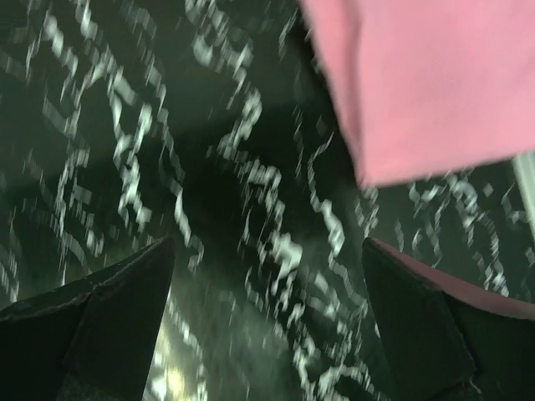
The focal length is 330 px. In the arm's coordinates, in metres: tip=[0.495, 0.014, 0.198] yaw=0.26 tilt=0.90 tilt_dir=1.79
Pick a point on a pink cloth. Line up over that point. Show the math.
Pink cloth: at (431, 77)
Spot straight below the gripper: (262, 229)
Gap right in the image ≈ 0.157 m
Gap up in the image ≈ 0.138 m
Image right, in the arm's axes = (cos(yaw), sin(yaw)) = (cos(0.26), sin(0.26)) = (0.966, 0.257)
Image up, in the arm's axes = (-sin(yaw), cos(yaw)) = (-0.257, 0.966)
Move = gap right · image right + gap up · image up = 0.157 · (0.966, 0.257) + 0.138 · (-0.257, 0.966) = (0.116, 0.174) m
Target = tip + move = (0.495, 0.014) + (0.116, 0.174) = (0.611, 0.188) m
Length of the move = √(0.116² + 0.174²) = 0.209 m
Lined up before moving (within 0.02 m)? 0.209 ≥ 0.02, so no
